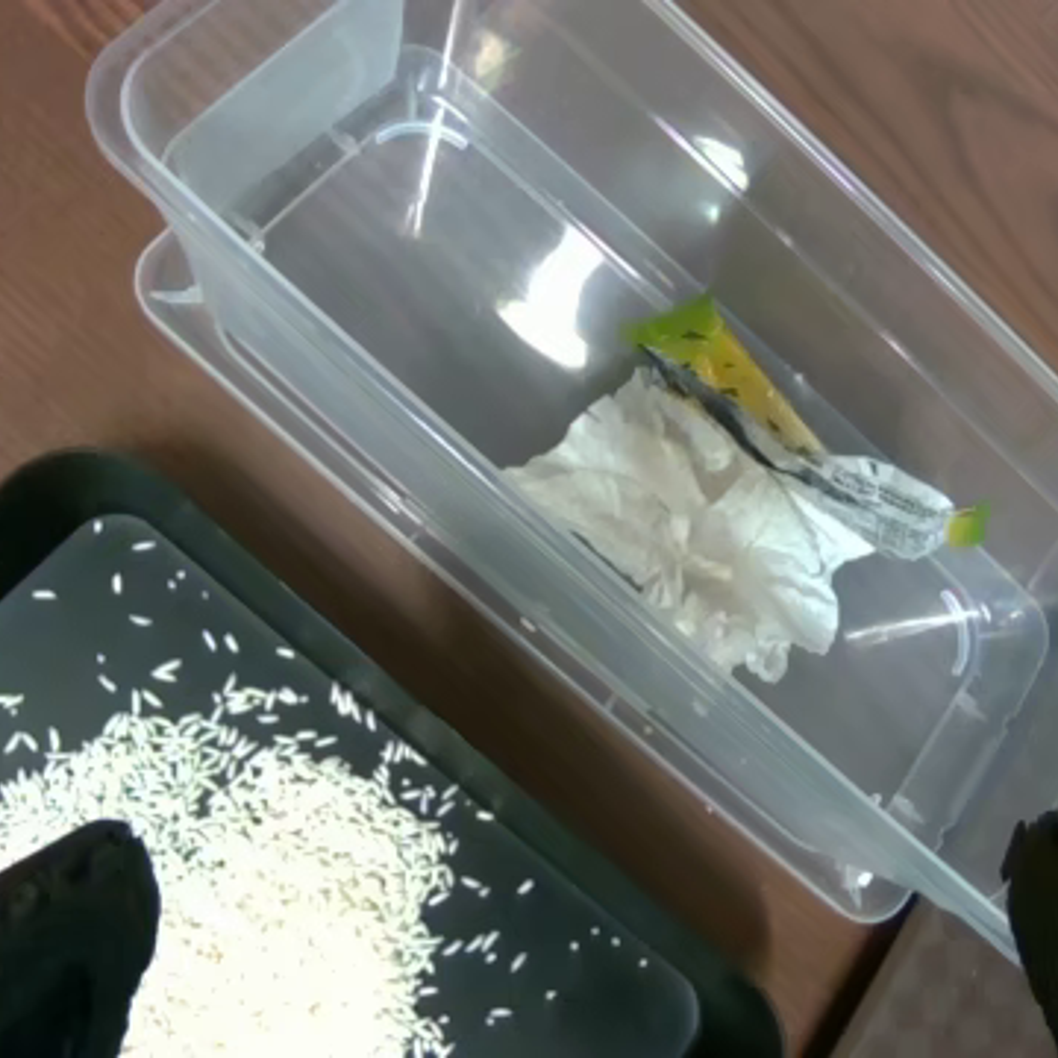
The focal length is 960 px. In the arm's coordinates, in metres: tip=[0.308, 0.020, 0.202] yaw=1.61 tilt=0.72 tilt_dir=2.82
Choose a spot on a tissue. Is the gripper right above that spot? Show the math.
Tissue: at (700, 530)
Going straight down, the gripper lands at: (364, 774)
Error right in the image ≈ 0.094 m
Error up in the image ≈ 0.074 m
Image right, in the arm's axes = (cos(yaw), sin(yaw)) = (cos(1.61), sin(1.61)) = (-0.039, 0.999)
Image up, in the arm's axes = (-sin(yaw), cos(yaw)) = (-0.999, -0.039)
Move = error right × image right + error up × image up = 0.094 × (-0.039, 0.999) + 0.074 × (-0.999, -0.039) = (-0.078, 0.091) m
Goal = tip + move = (0.308, 0.020) + (-0.078, 0.091) = (0.230, 0.111) m
Length of the move = √((-0.078)² + 0.091²) = 0.120 m
Lined up (within 0.02 m)? 0.120 ≥ 0.02, so no
